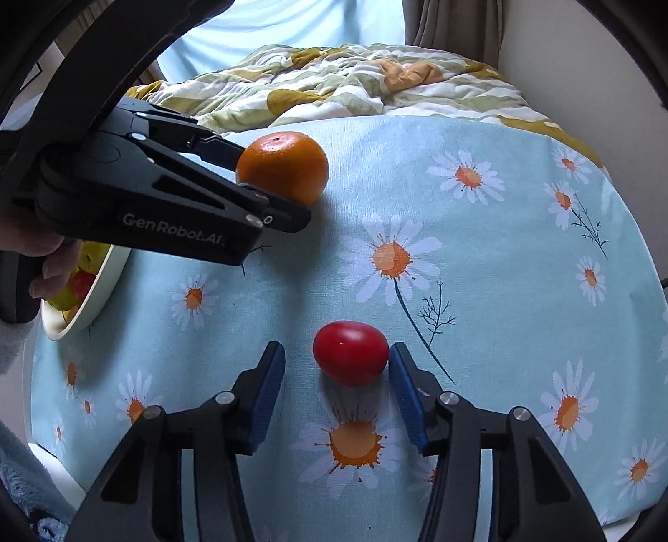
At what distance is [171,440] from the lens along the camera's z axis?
6.0 cm

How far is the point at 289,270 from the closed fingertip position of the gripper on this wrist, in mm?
58

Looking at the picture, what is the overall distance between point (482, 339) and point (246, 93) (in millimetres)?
795

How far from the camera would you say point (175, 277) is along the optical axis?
0.163 meters

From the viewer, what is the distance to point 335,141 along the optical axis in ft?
0.636

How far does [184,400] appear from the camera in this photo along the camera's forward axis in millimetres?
128

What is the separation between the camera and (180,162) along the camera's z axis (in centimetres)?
7.4

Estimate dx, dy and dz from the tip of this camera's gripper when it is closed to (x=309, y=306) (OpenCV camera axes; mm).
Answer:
(-15, -25, 13)

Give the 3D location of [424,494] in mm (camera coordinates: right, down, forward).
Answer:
(47, 109, 94)

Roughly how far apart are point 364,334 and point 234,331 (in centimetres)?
8.0

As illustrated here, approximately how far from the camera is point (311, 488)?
0.103m

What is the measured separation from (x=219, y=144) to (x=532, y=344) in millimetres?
229

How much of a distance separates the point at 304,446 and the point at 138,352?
0.139 meters

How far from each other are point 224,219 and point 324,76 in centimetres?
81.9

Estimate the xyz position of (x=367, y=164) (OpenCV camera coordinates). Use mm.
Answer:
(25, -91, 178)

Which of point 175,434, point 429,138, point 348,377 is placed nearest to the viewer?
point 175,434

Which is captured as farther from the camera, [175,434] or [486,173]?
[486,173]

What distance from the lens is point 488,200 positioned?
0.153m

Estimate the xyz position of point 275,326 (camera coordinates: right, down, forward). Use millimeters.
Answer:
(-33, 23, 140)

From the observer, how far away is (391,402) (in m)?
0.117

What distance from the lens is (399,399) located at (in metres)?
0.098

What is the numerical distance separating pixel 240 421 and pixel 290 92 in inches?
26.47

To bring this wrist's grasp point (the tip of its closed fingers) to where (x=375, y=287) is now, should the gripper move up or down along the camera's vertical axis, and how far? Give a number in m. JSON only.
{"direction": "up", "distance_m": 0.035}

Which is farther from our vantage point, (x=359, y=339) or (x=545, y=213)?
(x=545, y=213)

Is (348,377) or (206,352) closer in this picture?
(348,377)

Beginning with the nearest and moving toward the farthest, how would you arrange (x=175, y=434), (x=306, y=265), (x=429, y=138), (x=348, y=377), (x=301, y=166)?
(x=175, y=434) → (x=348, y=377) → (x=301, y=166) → (x=306, y=265) → (x=429, y=138)

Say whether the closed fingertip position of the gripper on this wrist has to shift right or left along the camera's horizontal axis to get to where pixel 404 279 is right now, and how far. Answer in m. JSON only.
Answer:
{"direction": "right", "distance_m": 0.038}
